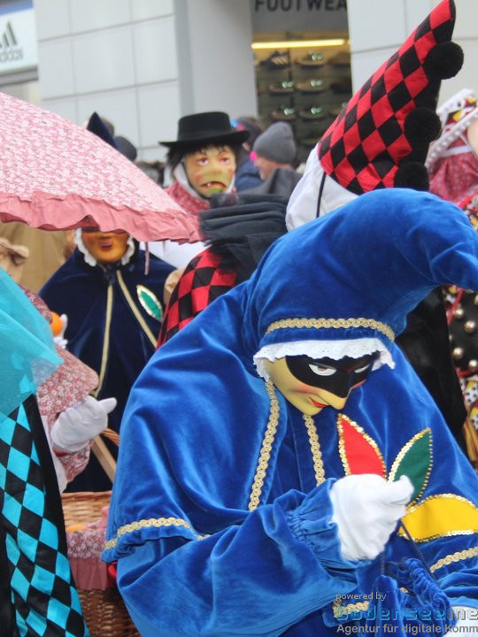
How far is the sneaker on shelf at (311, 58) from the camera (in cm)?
1231.2
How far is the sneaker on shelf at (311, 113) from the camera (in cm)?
1209.4
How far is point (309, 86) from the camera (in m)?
12.258
